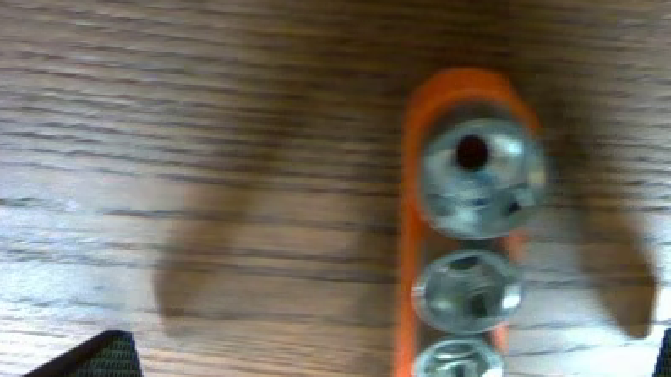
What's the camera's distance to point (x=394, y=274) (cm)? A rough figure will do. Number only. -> 10
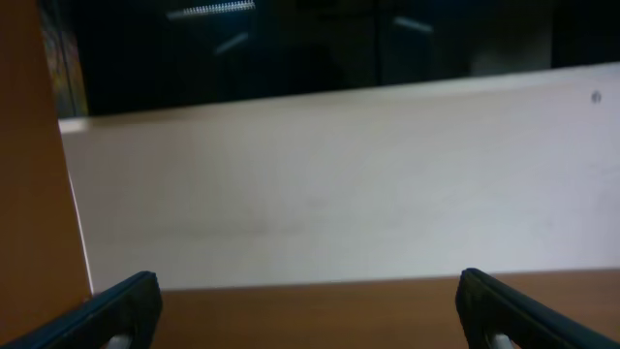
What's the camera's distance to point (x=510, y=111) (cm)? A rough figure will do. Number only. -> 58
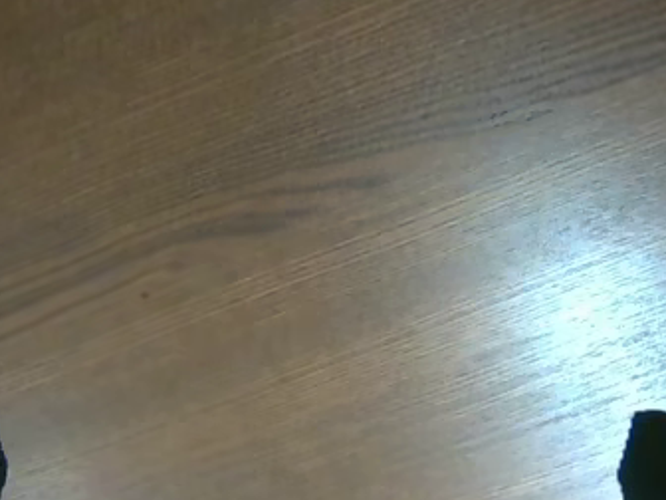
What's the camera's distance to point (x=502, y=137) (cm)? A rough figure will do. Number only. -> 28
